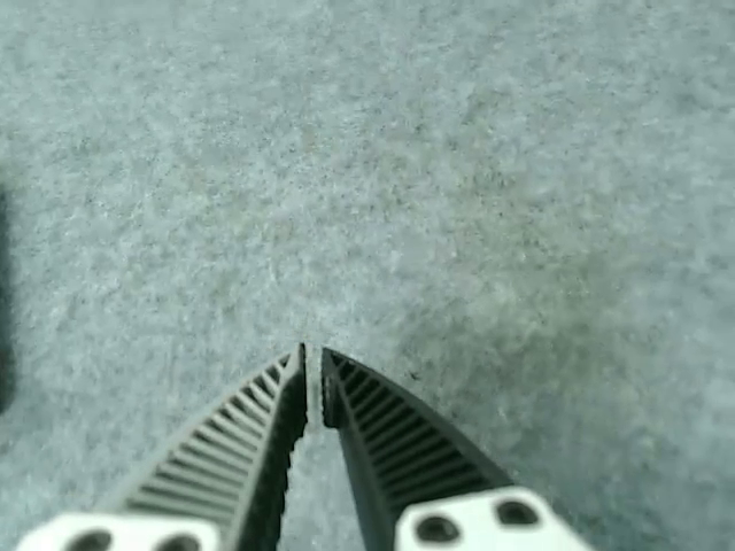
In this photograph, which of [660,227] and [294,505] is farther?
[660,227]

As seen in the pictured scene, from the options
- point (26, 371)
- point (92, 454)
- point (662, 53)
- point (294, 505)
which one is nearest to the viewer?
point (294, 505)

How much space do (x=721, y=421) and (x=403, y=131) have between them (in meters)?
0.175

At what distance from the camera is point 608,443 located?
176mm

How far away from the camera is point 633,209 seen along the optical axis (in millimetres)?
214

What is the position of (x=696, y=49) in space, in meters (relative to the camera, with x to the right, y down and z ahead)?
(0.157, -0.107, 0.246)

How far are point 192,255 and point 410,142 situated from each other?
0.115 m

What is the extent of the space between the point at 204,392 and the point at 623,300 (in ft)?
0.547

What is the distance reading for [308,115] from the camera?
0.268 metres

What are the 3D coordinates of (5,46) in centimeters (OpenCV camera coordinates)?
(-23.8, -15.1, 33.9)

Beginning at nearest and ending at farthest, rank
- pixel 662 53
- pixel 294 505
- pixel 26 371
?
pixel 294 505, pixel 26 371, pixel 662 53

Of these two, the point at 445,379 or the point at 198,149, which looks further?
the point at 198,149

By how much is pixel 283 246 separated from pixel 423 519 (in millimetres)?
174

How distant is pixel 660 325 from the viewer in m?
0.191

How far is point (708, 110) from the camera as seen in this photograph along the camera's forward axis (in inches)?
9.03

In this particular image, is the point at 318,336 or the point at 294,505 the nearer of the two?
the point at 294,505

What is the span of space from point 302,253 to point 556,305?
0.355 ft

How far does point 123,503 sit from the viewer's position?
7.7 cm

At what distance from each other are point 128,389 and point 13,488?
56 mm

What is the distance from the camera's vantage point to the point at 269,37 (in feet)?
0.984

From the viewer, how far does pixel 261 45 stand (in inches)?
11.73

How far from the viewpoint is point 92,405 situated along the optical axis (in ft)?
0.701

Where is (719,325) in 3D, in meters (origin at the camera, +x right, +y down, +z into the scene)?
(0.128, 0.018, 0.188)
